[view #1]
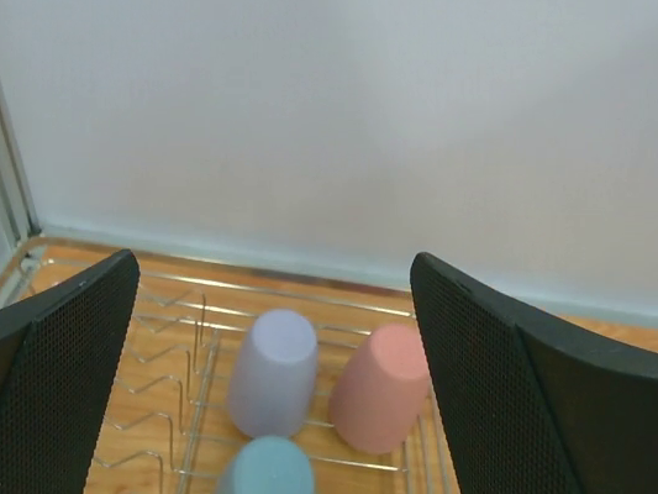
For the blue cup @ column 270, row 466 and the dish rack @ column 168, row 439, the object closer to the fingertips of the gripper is the blue cup.
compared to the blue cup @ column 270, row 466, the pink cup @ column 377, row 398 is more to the right in this shot.
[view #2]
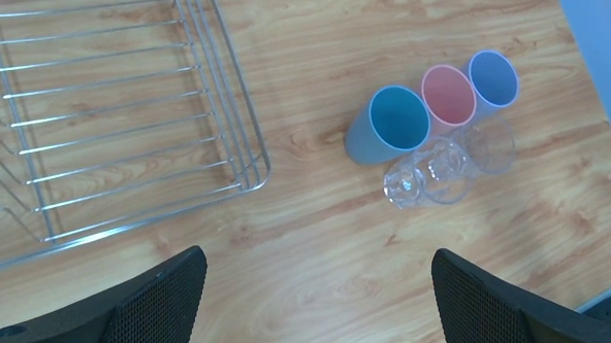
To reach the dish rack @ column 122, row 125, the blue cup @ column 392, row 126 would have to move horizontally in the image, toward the left.
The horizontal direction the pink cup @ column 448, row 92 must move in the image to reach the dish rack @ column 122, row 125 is left.
